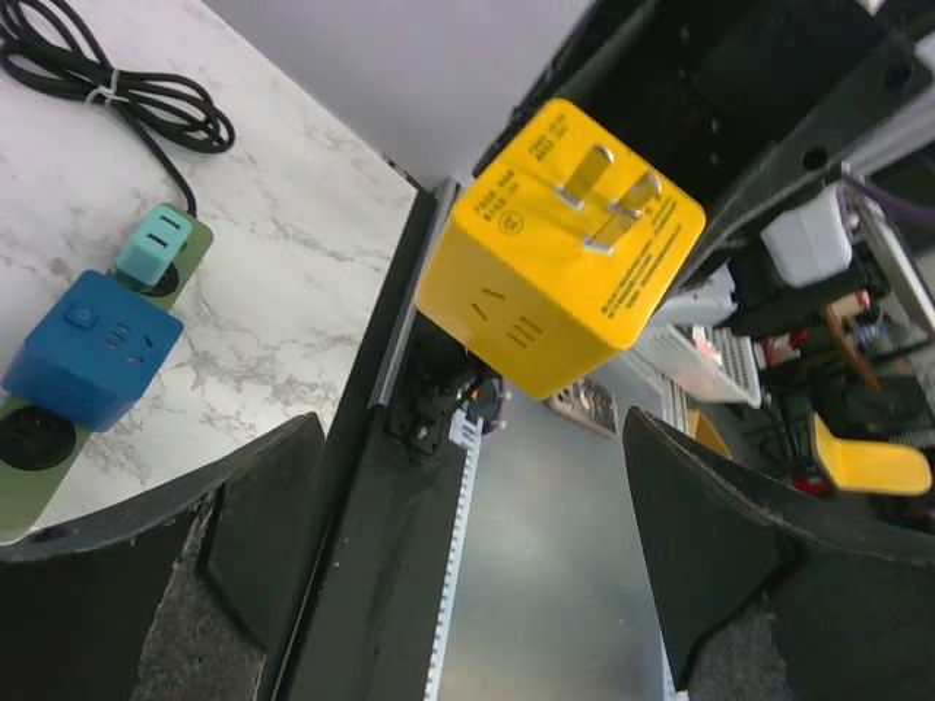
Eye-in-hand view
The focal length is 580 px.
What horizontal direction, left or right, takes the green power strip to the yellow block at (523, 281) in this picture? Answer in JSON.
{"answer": "right"}

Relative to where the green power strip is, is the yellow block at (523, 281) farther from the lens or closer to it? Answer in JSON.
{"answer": "closer"}

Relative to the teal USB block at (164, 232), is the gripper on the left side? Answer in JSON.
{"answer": false}

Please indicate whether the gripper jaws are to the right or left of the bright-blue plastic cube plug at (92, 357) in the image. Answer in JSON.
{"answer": "right"}

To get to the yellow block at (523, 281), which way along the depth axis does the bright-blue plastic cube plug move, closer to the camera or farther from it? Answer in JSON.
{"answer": "closer"}

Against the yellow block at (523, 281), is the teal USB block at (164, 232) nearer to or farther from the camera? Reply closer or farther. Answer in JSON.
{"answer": "farther"}

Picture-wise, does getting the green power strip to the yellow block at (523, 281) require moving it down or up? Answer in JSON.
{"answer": "up"}

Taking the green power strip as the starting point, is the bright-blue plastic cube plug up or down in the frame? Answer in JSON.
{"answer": "up"}

